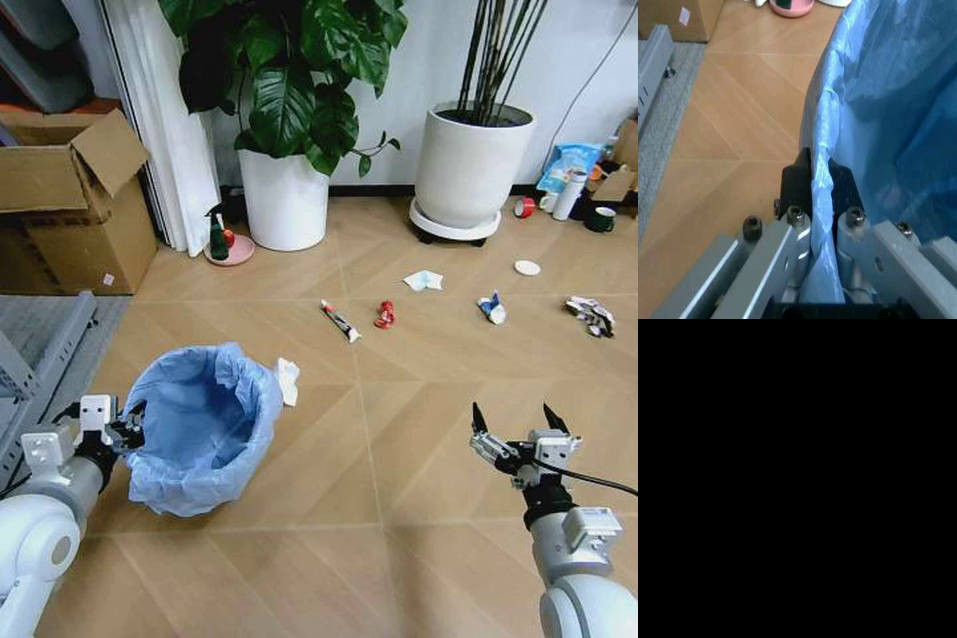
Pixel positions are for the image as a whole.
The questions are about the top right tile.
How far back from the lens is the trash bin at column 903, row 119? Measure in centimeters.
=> 20.3 cm or so.
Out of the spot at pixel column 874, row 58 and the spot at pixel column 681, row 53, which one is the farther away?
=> The farther one is the spot at pixel column 681, row 53.
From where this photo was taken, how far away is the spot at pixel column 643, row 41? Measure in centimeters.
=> I'd estimate 84.2 cm.
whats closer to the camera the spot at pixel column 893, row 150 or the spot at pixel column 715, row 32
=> The spot at pixel column 893, row 150 sits closer.
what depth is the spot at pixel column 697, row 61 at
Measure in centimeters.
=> About 79.9 cm from the camera.
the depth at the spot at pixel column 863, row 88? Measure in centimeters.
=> The spot at pixel column 863, row 88 sits about 18.2 cm away.
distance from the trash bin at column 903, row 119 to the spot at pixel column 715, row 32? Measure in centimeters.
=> Looks like 90.5 cm.
